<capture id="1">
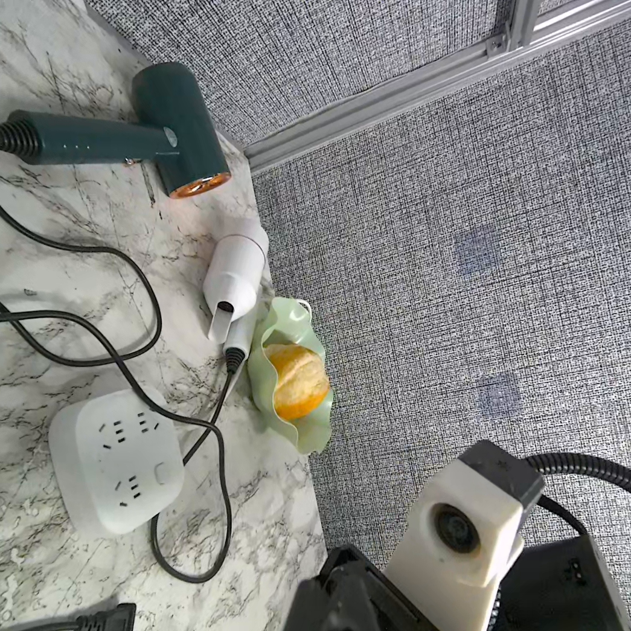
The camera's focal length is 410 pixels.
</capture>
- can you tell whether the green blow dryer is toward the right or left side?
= left
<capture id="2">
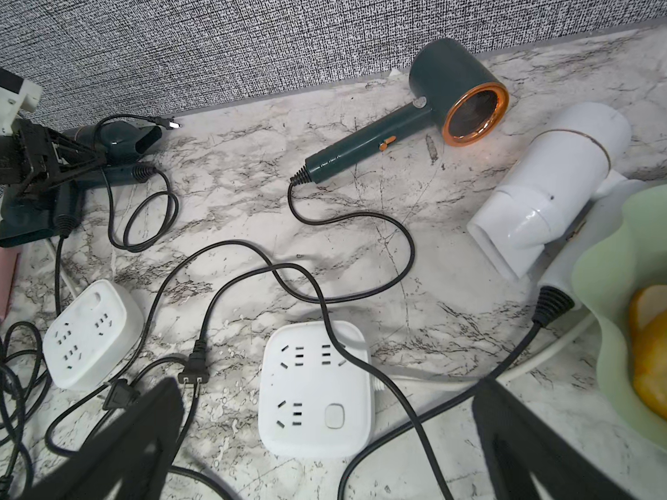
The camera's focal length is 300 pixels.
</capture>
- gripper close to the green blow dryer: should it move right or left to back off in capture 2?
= left
